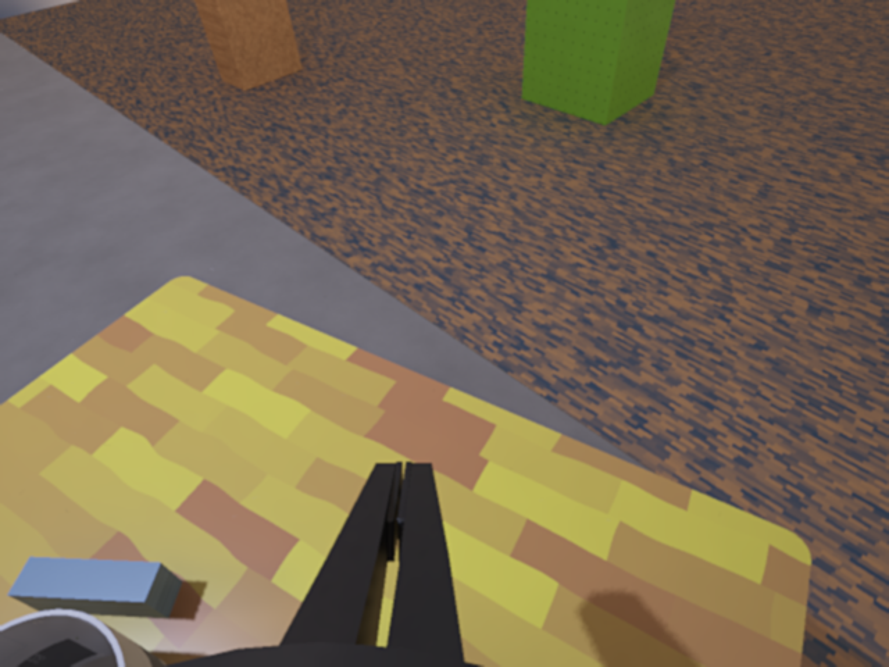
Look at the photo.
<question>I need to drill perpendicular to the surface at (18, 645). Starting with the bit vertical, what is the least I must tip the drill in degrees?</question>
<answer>89 deg</answer>
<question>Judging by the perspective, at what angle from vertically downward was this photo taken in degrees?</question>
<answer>44 deg</answer>
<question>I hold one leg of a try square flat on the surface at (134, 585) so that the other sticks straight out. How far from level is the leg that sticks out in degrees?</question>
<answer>90 deg</answer>
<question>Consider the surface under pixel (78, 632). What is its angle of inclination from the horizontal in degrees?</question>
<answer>89 deg</answer>
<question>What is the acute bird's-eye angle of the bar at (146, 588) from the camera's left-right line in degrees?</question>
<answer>3 deg</answer>
